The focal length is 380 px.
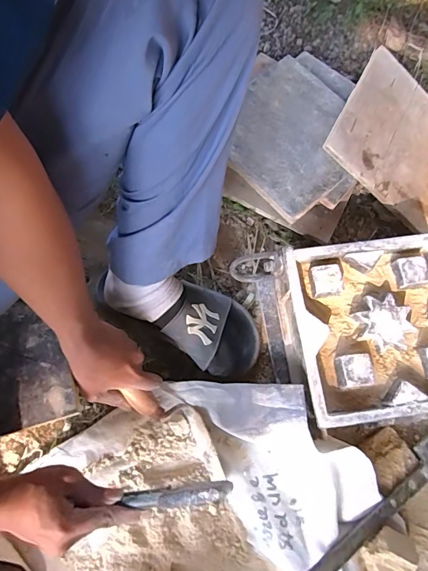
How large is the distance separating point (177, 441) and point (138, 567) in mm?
158

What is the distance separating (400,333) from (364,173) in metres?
0.27

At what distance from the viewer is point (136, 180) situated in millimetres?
419

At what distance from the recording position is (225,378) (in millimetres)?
563

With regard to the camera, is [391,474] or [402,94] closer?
[391,474]

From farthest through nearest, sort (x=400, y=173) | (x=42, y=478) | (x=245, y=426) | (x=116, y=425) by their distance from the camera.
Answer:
(x=400, y=173)
(x=116, y=425)
(x=245, y=426)
(x=42, y=478)

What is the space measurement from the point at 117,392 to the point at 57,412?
0.08 m

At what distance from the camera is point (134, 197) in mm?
436

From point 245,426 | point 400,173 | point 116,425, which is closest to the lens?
point 245,426

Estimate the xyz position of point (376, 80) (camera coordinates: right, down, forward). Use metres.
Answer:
(0.284, -0.359, 0.629)

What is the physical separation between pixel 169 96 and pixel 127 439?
1.523 ft

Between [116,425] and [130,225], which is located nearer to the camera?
[130,225]

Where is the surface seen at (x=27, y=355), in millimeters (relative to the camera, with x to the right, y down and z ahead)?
(-237, 86, 487)

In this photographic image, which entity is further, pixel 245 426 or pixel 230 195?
pixel 230 195

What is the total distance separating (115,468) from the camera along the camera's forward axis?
55.6 centimetres

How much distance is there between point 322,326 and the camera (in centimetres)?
49.5

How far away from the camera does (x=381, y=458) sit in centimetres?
56.2

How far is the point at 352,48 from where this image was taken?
77.9 centimetres

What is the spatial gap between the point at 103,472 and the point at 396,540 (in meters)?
0.39

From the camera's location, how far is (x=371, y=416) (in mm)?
468

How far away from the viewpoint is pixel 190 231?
0.49 m

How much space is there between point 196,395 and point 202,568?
8.79 inches

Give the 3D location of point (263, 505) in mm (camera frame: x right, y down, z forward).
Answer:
(68, 299, 546)
